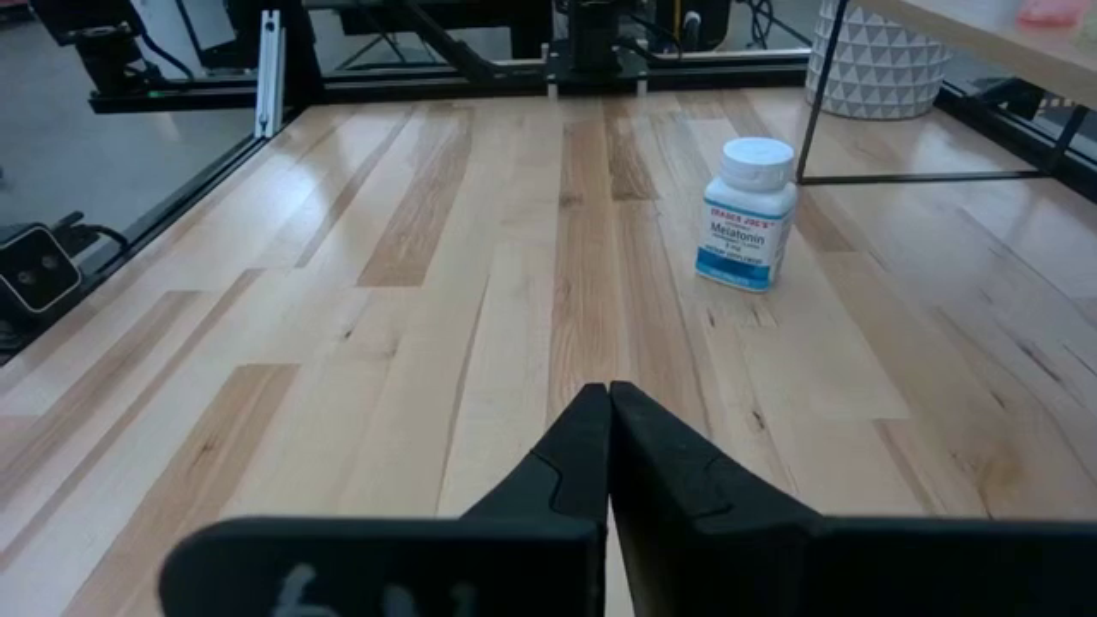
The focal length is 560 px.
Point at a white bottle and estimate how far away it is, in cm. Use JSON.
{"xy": [751, 191], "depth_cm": 31.0}
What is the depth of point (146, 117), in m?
0.67
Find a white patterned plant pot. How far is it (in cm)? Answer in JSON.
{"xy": [888, 62], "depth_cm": 53.4}
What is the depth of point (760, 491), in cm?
6.5
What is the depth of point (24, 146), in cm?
60.1
